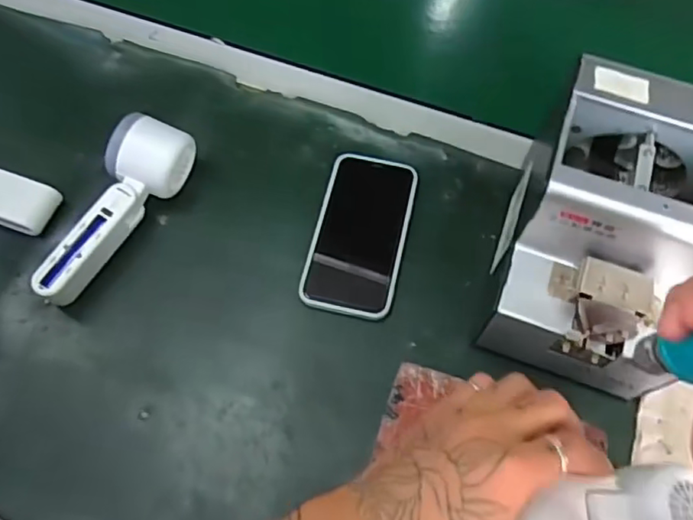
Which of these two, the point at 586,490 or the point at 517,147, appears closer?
the point at 586,490

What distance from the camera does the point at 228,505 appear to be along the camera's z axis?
0.414 meters

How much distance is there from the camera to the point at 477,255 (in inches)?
19.58

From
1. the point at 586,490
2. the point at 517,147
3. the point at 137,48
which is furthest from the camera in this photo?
the point at 137,48

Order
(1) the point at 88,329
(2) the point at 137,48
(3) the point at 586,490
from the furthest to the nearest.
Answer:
(2) the point at 137,48 > (1) the point at 88,329 > (3) the point at 586,490

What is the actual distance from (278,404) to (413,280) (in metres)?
0.146

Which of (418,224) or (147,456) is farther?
(418,224)

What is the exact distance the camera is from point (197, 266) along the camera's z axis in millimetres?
483

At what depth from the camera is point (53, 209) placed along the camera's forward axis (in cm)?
49.8

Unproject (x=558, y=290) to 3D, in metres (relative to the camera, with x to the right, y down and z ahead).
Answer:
(0.143, 0.020, 0.389)

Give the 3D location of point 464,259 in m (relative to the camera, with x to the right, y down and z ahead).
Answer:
(0.101, -0.001, 0.494)

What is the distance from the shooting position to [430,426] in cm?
35.3

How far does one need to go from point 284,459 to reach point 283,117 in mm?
305

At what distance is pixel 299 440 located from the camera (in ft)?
1.415

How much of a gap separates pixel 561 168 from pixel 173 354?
30.9cm

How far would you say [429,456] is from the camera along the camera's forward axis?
1.077ft

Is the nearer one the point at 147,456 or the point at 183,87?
the point at 147,456

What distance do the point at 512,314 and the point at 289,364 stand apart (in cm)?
17.0

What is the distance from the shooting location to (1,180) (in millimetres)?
485

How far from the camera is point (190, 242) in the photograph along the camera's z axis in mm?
494

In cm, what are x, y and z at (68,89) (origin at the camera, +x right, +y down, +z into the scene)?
(-26.5, -16.3, 55.7)

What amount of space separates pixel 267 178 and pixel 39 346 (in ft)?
0.740

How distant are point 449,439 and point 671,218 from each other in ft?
0.599
